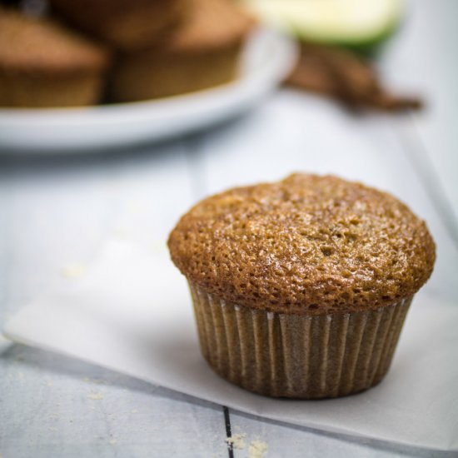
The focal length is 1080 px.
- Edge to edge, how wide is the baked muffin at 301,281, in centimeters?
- 7.0 centimeters
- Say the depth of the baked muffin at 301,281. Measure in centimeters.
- 30.5 centimeters
